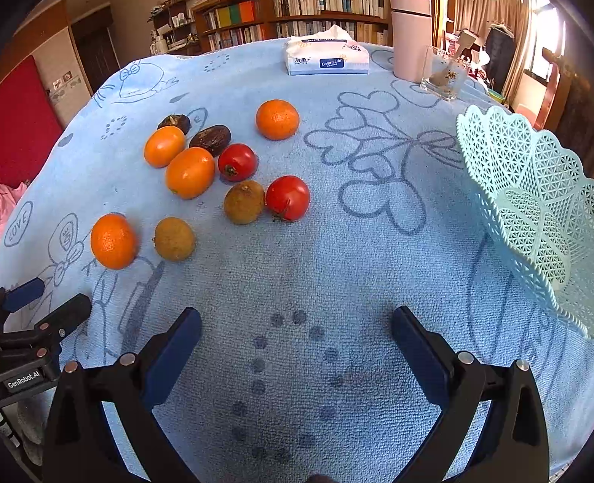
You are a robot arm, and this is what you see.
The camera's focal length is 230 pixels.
Input: Find the depth of the spot at pixel (281, 268). Report lengths in meters.
Output: 0.130 meters
Input: Distance of the spot at pixel (458, 269) from the lens? Report lengths in meters.
Output: 0.119 meters
Input: Between the spot at pixel (458, 269) and the spot at pixel (281, 268), what's the distance? Report lengths in meters.
Output: 0.109 meters
Input: Would the spot at pixel (304, 314) be more than 0.06 meters from the camera in this shot?
Output: Yes
Input: Out of the spot at pixel (382, 430) and the spot at pixel (177, 179), which one is the farther away?
Output: The spot at pixel (177, 179)
Input: Camera-to-spot at pixel (433, 306) range? Report lengths in meters.
Output: 0.109 meters
Input: How far away from the viewer does the spot at pixel (254, 124) sit? Report lengths in meters.
Output: 0.213 meters
